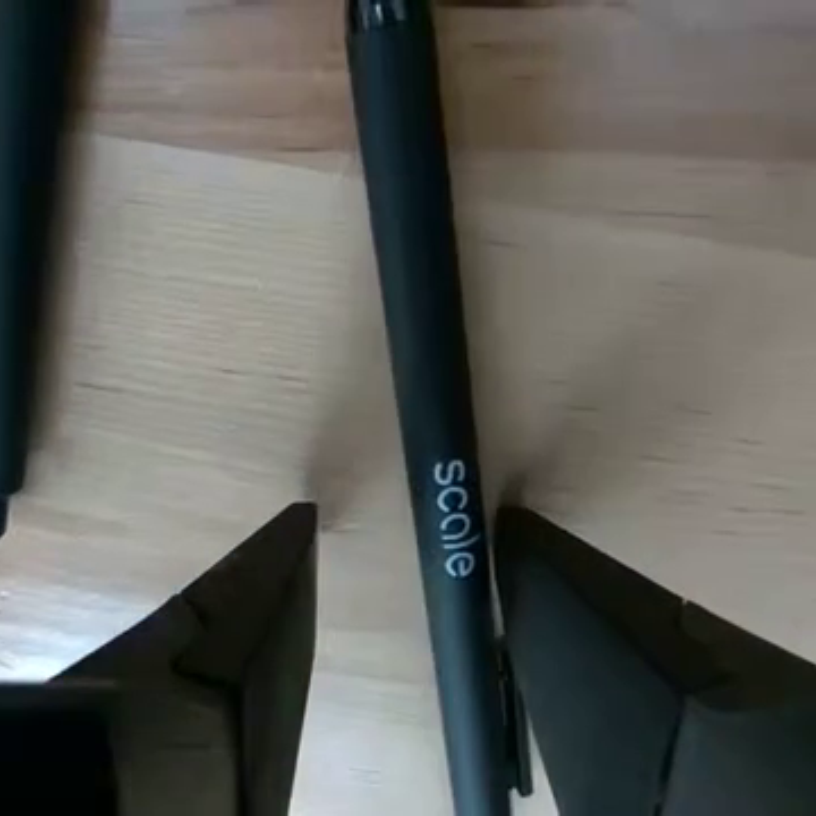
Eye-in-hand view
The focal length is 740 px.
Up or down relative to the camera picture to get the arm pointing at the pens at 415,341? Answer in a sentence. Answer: For pointing at the pens at 415,341, the required shift in the wrist image is up.
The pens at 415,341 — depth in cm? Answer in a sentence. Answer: From the viewpoint of this photo, the pens at 415,341 is 10 centimeters away.
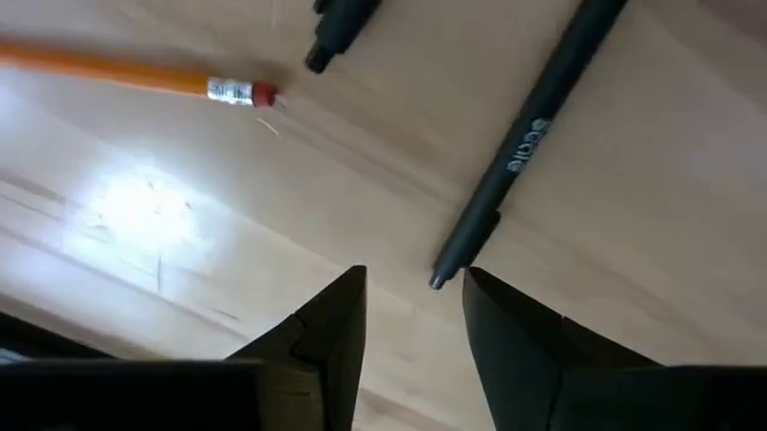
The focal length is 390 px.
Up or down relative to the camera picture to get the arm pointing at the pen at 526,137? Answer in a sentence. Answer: For pointing at the pen at 526,137, the required shift in the wrist image is up.
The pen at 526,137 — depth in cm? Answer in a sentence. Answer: From the viewpoint of this photo, the pen at 526,137 is 12 centimeters away.
